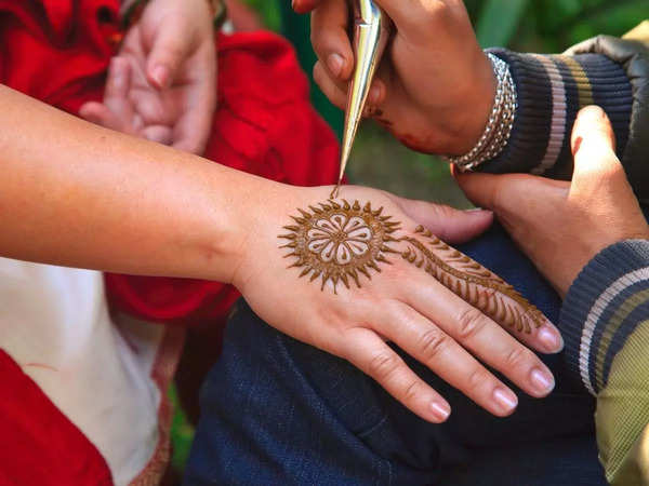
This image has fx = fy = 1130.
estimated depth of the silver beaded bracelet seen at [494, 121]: 59.6 centimeters
